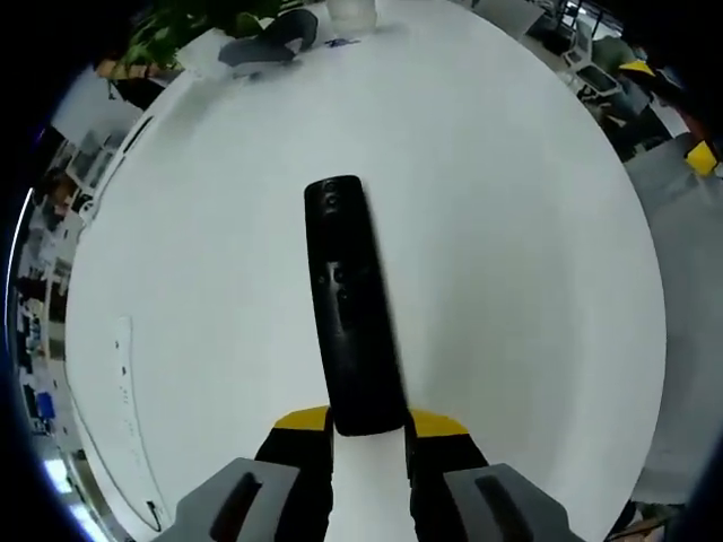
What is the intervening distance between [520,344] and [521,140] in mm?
173

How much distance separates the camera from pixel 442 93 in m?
0.17

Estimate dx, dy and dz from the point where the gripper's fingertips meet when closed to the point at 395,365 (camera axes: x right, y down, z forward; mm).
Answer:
(13, -14, -10)

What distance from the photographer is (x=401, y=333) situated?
13.0cm

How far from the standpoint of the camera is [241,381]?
0.435ft

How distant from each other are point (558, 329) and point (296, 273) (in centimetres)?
17.3

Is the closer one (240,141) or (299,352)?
(299,352)

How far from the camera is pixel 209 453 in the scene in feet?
0.40

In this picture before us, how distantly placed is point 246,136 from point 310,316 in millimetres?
197

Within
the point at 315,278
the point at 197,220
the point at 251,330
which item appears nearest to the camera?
the point at 315,278

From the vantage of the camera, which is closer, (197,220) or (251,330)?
(251,330)

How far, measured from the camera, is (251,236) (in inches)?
5.96

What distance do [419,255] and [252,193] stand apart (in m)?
0.14

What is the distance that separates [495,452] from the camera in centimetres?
11.0

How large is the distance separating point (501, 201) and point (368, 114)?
0.433 feet

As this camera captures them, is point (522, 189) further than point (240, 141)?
No

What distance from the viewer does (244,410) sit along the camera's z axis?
5.06 inches

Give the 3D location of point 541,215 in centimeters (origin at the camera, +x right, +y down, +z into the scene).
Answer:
(12.1, -5.5, 13.6)

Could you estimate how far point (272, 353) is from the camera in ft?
0.44

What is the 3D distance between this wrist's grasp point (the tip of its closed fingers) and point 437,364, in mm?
39

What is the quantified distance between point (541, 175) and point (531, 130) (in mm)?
63

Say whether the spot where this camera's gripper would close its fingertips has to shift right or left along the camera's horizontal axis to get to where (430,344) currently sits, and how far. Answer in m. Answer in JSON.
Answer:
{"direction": "right", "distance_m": 0.034}

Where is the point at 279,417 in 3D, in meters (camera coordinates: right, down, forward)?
(-0.059, 0.079, 0.126)

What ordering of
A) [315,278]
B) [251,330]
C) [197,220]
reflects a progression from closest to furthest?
[315,278]
[251,330]
[197,220]

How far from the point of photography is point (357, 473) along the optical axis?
0.12 metres

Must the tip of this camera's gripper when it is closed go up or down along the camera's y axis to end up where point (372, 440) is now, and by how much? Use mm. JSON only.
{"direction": "down", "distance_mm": 37}

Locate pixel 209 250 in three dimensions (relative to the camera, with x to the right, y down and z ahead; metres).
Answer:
(-0.130, -0.032, 0.154)
